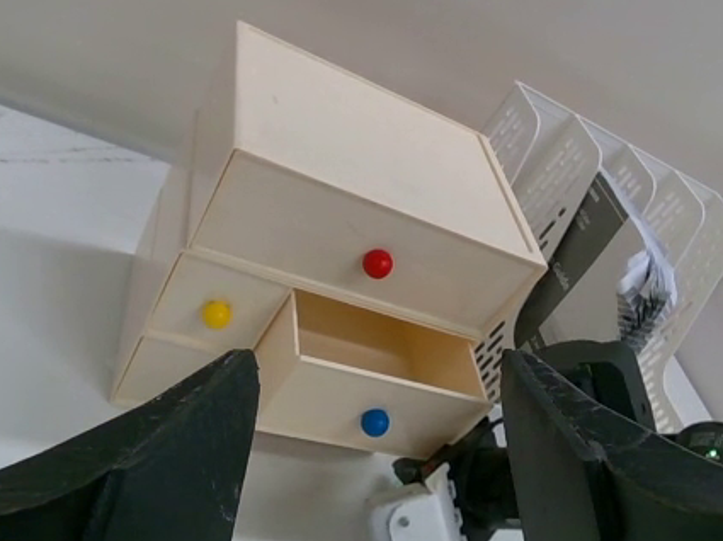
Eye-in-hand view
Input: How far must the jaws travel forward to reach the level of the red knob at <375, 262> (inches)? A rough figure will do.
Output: Approx. 8 in.
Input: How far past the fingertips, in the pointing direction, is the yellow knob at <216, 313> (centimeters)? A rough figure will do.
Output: Approx. 18 cm.
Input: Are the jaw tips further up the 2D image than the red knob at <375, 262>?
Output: No.
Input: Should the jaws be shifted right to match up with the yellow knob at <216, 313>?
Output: No
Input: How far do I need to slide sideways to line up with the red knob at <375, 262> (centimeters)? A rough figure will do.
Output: That's 1 cm to the left.
